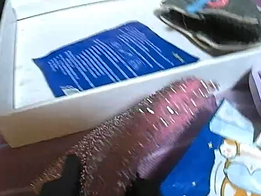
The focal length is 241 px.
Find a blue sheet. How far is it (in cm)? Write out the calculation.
Location: (113, 57)
Opposite edges: (41, 73), (167, 41)
Apparent size = √((167 - 41)² + (73 - 41)²) = 130 px
True size ≈ 12.6 cm
Distance from the camera = focal length · true size / apparent size = 241 · 12.6 / 130 = 23.4 cm
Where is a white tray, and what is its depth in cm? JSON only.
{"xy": [54, 119], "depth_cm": 15.4}
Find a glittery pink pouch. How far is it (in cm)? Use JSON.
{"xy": [132, 126], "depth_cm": 12.5}
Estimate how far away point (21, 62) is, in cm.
22.9
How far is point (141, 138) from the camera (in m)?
0.120
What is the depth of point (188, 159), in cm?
12.2
